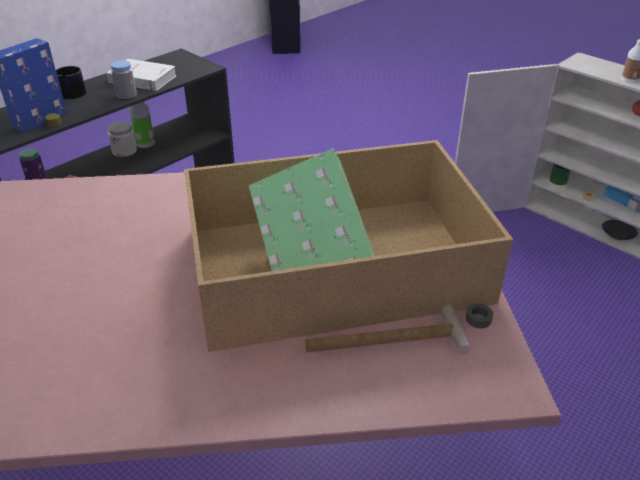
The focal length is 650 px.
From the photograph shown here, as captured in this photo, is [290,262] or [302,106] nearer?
[290,262]

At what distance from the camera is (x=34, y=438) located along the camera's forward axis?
109.1 centimetres

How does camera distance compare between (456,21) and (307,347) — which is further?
(456,21)

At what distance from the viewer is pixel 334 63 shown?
14.139 feet

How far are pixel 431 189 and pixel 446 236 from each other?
0.145 metres

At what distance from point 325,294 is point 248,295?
0.481 feet

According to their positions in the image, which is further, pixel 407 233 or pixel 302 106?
pixel 302 106

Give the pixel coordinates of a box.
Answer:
(310, 215)

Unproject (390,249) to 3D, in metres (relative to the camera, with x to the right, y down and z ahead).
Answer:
(0.162, 0.022, 1.493)

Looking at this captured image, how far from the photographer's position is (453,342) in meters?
1.256

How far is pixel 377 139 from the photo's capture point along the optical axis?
3.491m

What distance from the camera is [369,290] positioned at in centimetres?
124.5

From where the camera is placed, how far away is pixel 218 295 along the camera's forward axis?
1167mm

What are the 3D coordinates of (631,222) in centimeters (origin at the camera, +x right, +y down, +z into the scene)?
(126.8, -7.1, 264.9)

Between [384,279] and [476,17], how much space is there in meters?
4.335

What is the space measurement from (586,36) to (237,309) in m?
4.387

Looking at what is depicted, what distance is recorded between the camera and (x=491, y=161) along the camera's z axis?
2776mm

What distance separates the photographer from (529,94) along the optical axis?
8.587ft
